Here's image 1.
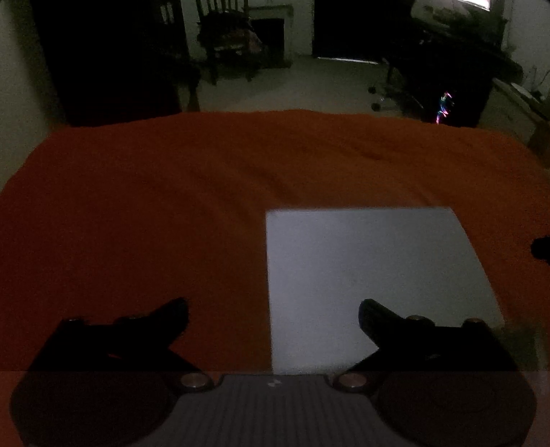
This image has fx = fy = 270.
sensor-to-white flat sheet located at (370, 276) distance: 13.4 in
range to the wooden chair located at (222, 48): 85.6 in
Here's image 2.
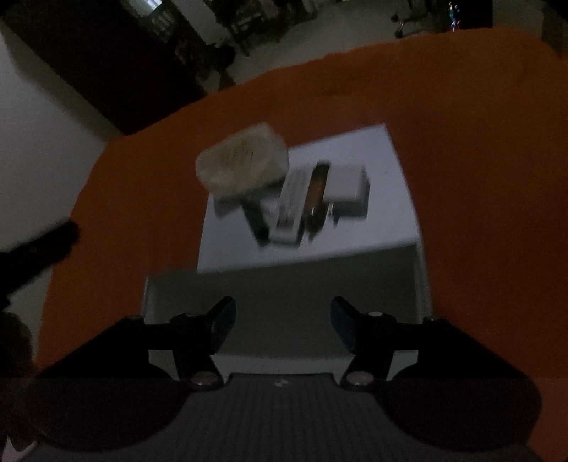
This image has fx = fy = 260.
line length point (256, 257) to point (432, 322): 13.6 in
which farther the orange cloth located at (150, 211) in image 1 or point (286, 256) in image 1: the orange cloth located at (150, 211) in image 1
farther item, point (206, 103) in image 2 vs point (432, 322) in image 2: point (206, 103) in image 2
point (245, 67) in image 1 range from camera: 92.9 in
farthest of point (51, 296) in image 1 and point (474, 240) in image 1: point (474, 240) in image 1
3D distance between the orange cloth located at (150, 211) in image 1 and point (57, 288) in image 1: 9.1 in
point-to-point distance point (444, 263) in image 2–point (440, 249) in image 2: 0.8 in
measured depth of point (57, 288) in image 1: 13.9 in
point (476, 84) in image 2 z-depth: 15.3 in
